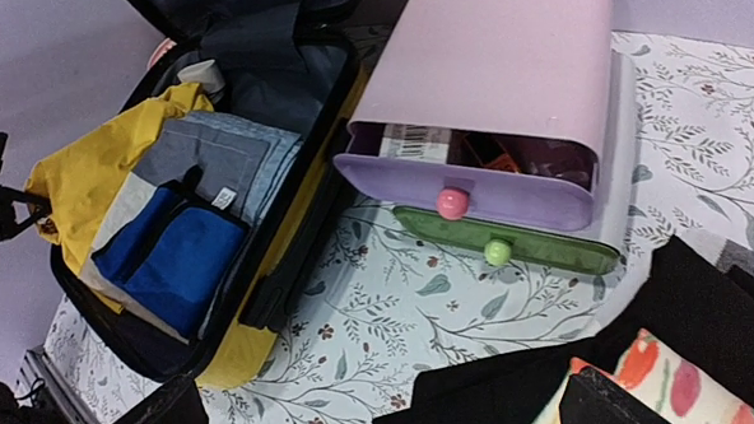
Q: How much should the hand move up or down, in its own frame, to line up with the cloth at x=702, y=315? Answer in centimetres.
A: 3 down
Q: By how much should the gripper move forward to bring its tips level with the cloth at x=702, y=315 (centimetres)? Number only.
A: 4
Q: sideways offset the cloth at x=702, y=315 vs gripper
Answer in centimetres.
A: 14 right
